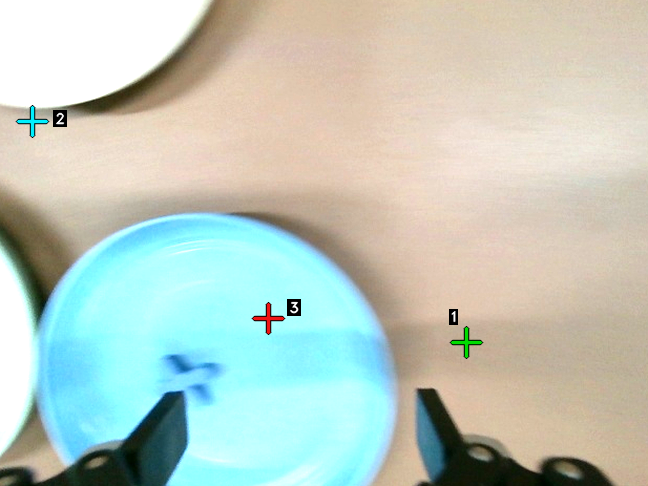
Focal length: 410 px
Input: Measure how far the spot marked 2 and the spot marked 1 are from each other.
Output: 28.3 centimeters
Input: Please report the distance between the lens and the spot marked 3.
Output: 23.1 centimeters
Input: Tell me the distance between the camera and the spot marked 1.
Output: 23.0 centimeters
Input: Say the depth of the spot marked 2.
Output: 23.9 centimeters
